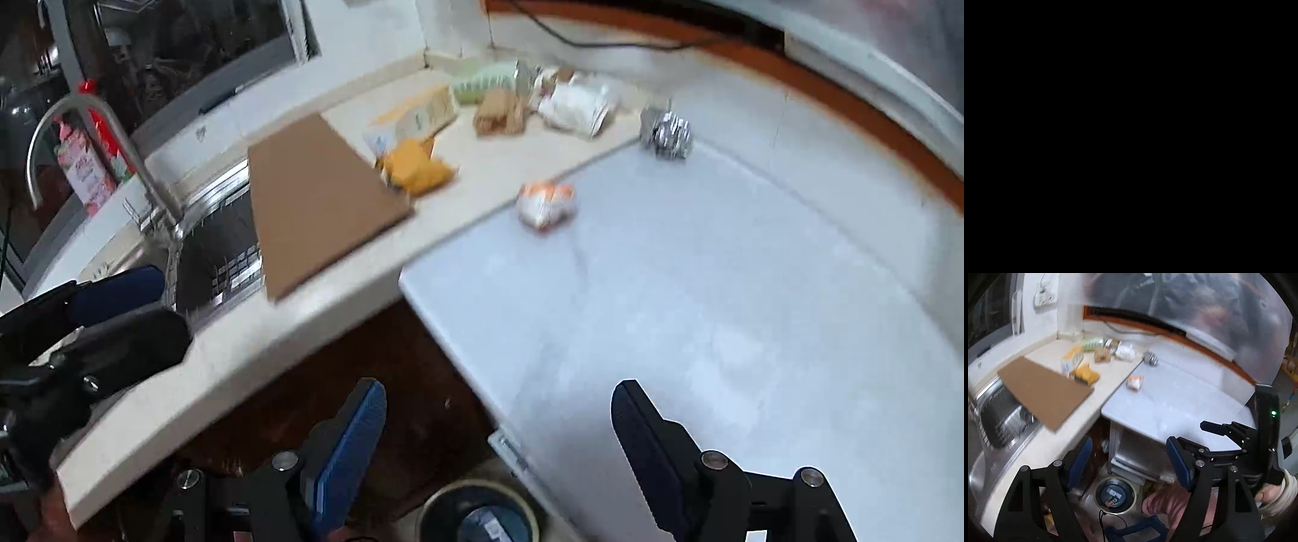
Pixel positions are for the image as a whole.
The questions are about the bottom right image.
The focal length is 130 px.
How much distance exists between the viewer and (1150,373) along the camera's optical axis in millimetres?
475

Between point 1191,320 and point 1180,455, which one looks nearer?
point 1180,455

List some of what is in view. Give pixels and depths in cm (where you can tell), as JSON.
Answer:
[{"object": "green pack", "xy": [1091, 343], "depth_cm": 50.8}, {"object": "crumpled foil ball", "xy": [1150, 358], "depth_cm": 52.5}, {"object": "blue stool", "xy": [1137, 530]}, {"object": "sink", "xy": [1003, 414]}, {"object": "small carton", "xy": [1072, 360], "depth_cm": 38.8}, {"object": "yellow packet", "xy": [1086, 374], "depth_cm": 35.6}]

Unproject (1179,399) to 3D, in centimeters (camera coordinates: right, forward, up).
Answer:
(15.9, 38.8, 1.5)

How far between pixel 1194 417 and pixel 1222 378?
33.1 centimetres

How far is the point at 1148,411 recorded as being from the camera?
0.32 m

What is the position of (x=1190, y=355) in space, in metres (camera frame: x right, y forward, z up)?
(0.274, 0.495, 0.214)

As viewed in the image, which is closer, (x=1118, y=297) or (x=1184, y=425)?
(x=1184, y=425)

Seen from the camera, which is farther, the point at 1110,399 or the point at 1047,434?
the point at 1110,399

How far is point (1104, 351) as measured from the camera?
49.4cm

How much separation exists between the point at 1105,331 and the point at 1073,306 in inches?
9.78

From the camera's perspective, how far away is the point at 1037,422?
0.23 meters

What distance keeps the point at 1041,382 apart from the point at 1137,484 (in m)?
0.86

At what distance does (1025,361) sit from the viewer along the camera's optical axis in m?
0.42

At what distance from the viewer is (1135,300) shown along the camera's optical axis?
38.3cm

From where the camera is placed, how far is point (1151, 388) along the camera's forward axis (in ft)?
1.31

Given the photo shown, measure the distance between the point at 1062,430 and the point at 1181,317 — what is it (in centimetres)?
53.3

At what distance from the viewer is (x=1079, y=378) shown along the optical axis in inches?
14.64
